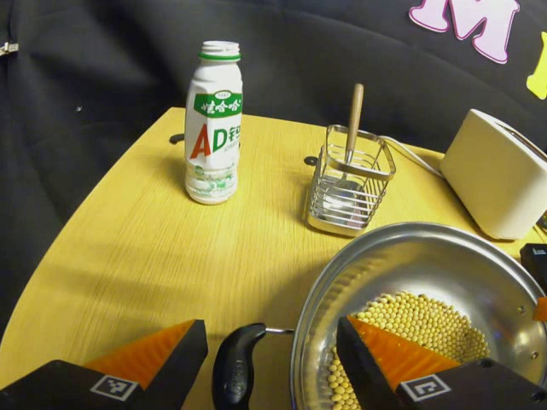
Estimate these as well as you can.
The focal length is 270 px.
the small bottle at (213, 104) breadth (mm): 54
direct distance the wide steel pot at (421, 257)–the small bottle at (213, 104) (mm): 262
